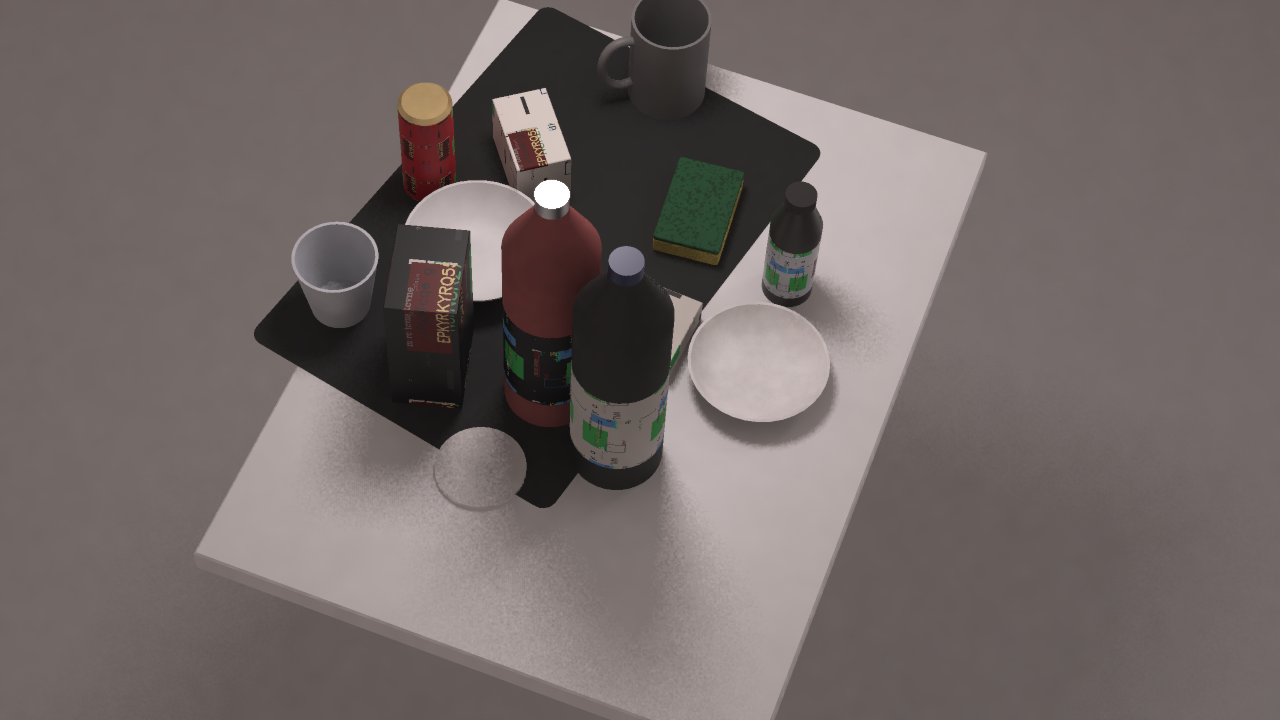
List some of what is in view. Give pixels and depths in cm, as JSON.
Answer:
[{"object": "mug", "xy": [664, 57], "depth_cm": 233.3}, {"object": "sponge", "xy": [698, 211], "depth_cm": 232.5}]

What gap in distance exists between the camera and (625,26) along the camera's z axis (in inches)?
134.51

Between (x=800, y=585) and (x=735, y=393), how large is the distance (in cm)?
21.0

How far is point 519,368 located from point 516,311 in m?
0.091

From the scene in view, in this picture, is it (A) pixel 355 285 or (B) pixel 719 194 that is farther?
(B) pixel 719 194

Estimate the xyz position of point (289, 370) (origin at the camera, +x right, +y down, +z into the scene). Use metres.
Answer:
(-0.462, 0.014, 3.078)

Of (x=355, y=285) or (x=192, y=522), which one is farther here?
(x=192, y=522)

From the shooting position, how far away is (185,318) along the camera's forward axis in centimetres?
311.5

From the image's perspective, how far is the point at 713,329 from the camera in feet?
7.419

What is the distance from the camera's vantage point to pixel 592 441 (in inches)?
83.35

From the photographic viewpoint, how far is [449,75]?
132.08 inches

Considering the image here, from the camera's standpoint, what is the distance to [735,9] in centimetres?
344.2

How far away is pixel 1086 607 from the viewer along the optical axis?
9.628 ft

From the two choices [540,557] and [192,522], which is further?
[192,522]

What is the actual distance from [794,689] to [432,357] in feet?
2.962

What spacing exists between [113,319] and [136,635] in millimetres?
470

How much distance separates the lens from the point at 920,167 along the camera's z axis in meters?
2.397

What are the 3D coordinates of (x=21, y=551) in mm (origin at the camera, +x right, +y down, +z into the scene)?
(-773, 239, 2921)
